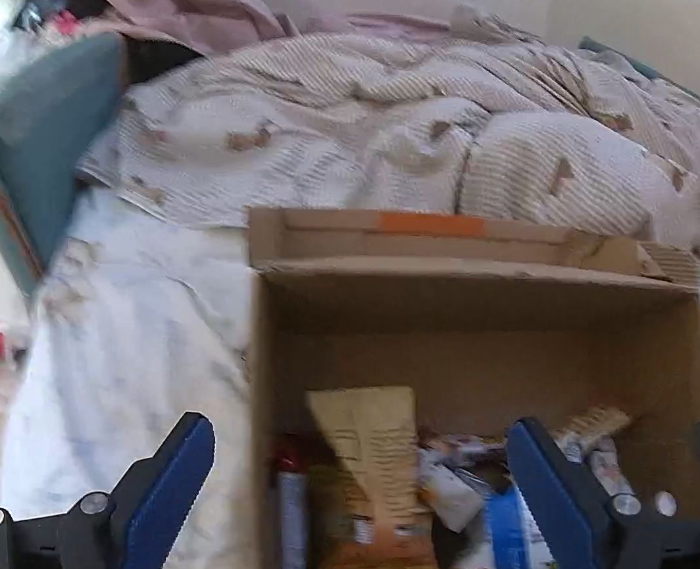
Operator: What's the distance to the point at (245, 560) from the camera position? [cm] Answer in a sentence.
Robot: The point at (245, 560) has a depth from the camera of 20.5 centimetres.
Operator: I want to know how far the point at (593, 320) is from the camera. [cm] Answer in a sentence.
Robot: Looking through the camera, the point at (593, 320) is about 25.7 centimetres away.
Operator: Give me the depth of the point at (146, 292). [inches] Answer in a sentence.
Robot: The point at (146, 292) has a depth from the camera of 14.4 inches.
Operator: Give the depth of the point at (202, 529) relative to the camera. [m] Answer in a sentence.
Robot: Seen from the camera, the point at (202, 529) lies at a depth of 0.219 metres.
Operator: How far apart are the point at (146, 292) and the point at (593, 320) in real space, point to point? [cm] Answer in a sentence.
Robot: The 3D distance between the point at (146, 292) and the point at (593, 320) comes to 39.5 centimetres.
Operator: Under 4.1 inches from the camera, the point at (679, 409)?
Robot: no
